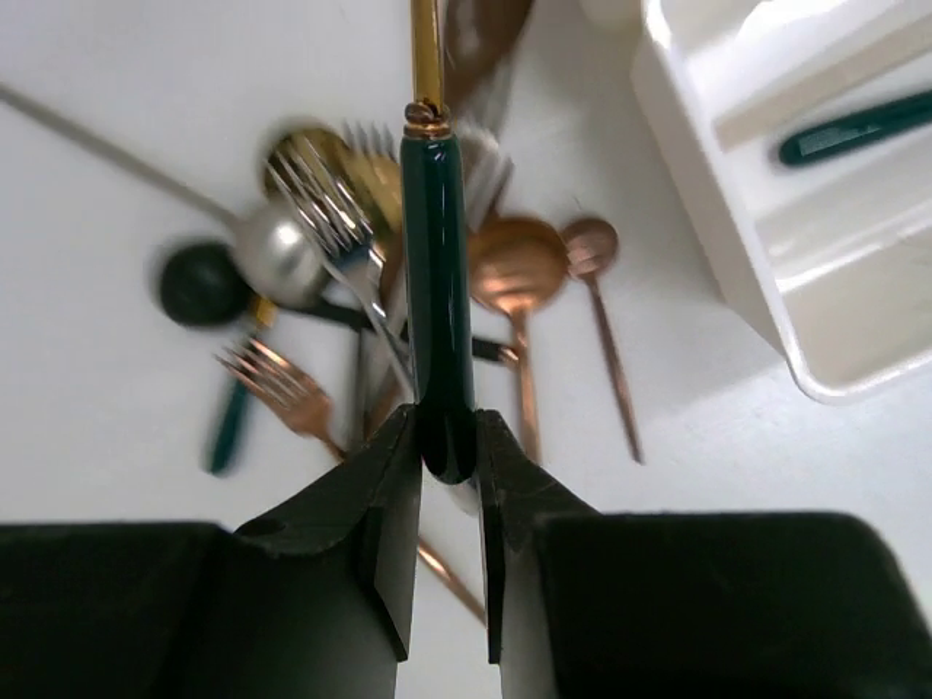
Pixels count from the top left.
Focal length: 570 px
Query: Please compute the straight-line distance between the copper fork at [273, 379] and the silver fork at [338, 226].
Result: ~87 millimetres.
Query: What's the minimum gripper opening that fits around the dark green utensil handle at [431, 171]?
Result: ~13 millimetres.
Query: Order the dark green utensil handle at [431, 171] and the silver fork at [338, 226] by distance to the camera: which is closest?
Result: The dark green utensil handle.
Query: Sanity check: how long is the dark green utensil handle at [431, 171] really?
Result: ~77 millimetres.
